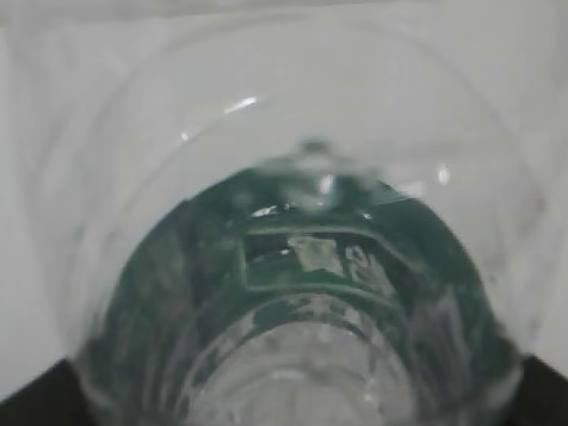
For point column 34, row 338 and point column 444, row 372, whose distance to the camera is larger?
point column 34, row 338
For point column 4, row 318 and point column 529, row 414, whose distance to the camera is larger?
point column 4, row 318
For point column 6, row 136 and point column 530, row 397, whose distance to the camera is larger?
point column 6, row 136
Kindly provide the distance between point column 530, row 397 and point column 34, row 338.
20.3 centimeters
For this image, determine the depth of point column 536, row 389.
7.7 centimeters
Quick check: how far is point column 536, row 389 from point column 6, row 136?
32.7 centimeters
Tell me how far it is between point column 444, row 372 and point column 4, row 318.
19.9 centimeters
